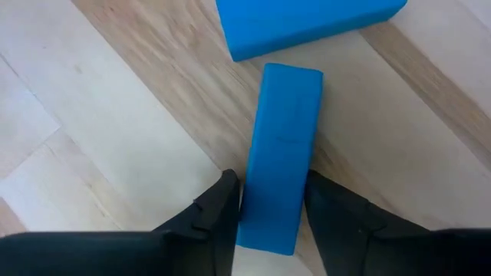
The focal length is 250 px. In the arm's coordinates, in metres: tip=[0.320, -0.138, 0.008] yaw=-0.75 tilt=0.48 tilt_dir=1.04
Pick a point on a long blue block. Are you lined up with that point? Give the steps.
Long blue block: at (280, 153)
Going straight down, the gripper lands at: (270, 183)
Error right in the image ≈ 0.004 m
Error up in the image ≈ 0.012 m
Image right, in the arm's axes = (cos(yaw), sin(yaw)) = (cos(-0.75), sin(-0.75)) = (0.732, -0.682)
Image up, in the arm's axes = (-sin(yaw), cos(yaw)) = (0.682, 0.732)
Move = error right · image right + error up · image up = 0.004 · (0.732, -0.682) + 0.012 · (0.682, 0.732) = (0.011, 0.006) m
New position = tip + move = (0.320, -0.138) + (0.011, 0.006) = (0.331, -0.132) m
Length of the move = √(0.011² + 0.006²) = 0.013 m
Lined up (within 0.02 m)? 0.013 < 0.02, so yes
